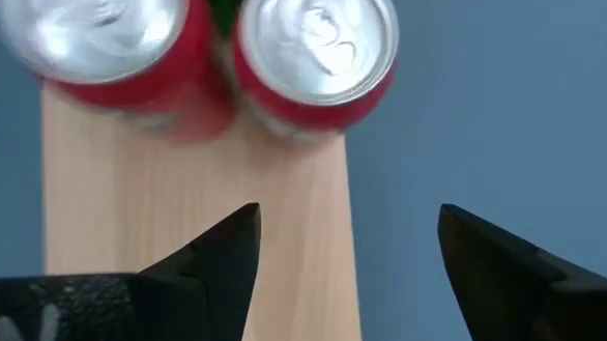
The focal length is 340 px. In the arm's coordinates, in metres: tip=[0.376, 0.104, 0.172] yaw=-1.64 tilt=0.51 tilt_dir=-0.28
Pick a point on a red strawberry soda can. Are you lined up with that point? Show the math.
Red strawberry soda can: at (314, 45)
Going straight down, the gripper lands at: (318, 213)
Offset right in the image ≈ -0.014 m
Offset up in the image ≈ 0.057 m
Image right, in the arm's axes = (cos(yaw), sin(yaw)) = (cos(-1.64), sin(-1.64)) = (-0.069, -0.998)
Image up, in the arm's axes = (-sin(yaw), cos(yaw)) = (0.998, -0.069)
Move = offset right * image right + offset up * image up = -0.014 * (-0.069, -0.998) + 0.057 * (0.998, -0.069) = (0.058, 0.010) m
Target = tip + move = (0.376, 0.104) + (0.058, 0.010) = (0.434, 0.114) m
Length of the move = sqrt(0.058^2 + 0.010^2) = 0.059 m
Lined up (within 0.02 m)? 0.059 >= 0.02, so no
